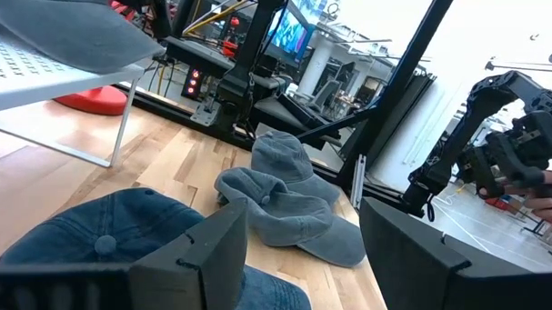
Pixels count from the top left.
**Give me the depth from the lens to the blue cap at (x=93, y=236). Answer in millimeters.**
264 mm

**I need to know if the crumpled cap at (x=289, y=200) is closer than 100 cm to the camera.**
Yes

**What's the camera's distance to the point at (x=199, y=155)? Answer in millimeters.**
658 mm

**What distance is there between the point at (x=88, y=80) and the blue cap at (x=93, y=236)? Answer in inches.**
5.7 in

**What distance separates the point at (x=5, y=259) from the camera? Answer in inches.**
8.8 in

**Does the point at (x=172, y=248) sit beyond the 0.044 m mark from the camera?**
Yes

